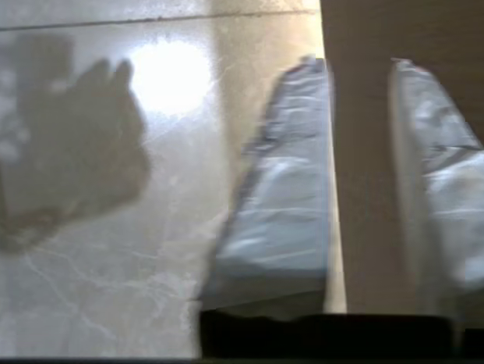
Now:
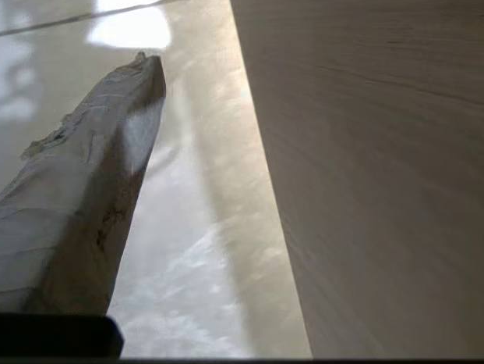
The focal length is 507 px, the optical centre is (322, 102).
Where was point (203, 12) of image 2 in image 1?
[246, 29]
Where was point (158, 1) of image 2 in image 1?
[213, 15]
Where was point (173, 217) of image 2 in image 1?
[199, 189]
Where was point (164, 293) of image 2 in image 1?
[181, 254]
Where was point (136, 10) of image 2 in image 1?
[195, 19]
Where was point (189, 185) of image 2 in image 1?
[215, 165]
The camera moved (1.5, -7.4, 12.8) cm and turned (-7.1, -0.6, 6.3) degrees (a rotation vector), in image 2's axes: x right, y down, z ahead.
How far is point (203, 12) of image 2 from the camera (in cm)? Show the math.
Match in image 1: (246, 29)
Lens distortion: small
Without the rotation = (246, 29) rotated by (7.1, 0.6, -6.3) degrees = (238, -28)
Shift in y = -28 - 12 = -40 px
Pixels from centre = -28 - 102 = -130 px
Depth = (focal length · move down - pixels from centre · move ahead) / shift = (507 · (-7.4) - (-130) · 12.8) / (-40) = (-3751.8 - (-1664)) / (-40) = -2087.8 / (-40) = 52.2 cm
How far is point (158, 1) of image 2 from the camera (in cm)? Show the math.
Match in image 1: (213, 15)
Lens distortion: small
Without the rotation = (213, 15) rotated by (7.1, 0.6, -6.3) degrees = (203, -38)
Shift in x = 203 - 158 = 45 px
Pixels from centre = 203 - 322 = -119 px
Depth = (focal length · move right - pixels from centre · move ahead) / shift = (507 · 1.5 - (-119) · 12.8) / 45 = (760.5 - (-1523.2)) / 45 = 2283.7 / 45 = 50.7 cm
